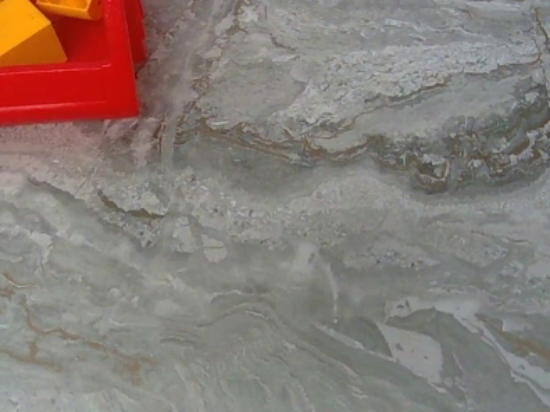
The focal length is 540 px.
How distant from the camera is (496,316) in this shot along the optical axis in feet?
0.871

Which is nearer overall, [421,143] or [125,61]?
[125,61]

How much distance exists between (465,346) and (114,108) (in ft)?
0.691

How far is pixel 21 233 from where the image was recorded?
0.281m

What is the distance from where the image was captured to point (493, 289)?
0.891 feet

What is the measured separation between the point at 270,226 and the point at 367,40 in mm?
134

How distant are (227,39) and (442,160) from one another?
14.6 cm

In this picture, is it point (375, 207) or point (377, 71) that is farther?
point (377, 71)

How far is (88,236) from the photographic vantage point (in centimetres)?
28.1

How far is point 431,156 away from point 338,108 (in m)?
0.058

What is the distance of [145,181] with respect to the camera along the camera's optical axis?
295 mm

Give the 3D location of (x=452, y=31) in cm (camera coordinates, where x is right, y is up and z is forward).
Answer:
(10.6, 10.5, 33.9)

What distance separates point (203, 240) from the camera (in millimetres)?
280

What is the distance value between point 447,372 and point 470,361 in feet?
0.040

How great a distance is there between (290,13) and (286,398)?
0.231m

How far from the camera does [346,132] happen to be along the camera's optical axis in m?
0.309

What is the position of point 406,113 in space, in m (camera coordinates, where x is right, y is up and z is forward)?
(0.074, 0.052, 0.314)

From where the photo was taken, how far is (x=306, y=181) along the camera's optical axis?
0.969 ft

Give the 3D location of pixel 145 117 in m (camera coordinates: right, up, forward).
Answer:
(-0.075, 0.051, 0.312)

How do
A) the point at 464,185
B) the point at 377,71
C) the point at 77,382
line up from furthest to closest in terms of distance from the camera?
the point at 377,71 > the point at 464,185 > the point at 77,382

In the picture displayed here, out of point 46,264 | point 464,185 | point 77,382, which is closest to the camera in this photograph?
point 77,382

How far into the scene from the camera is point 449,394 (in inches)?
9.84

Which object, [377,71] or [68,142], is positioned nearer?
[68,142]
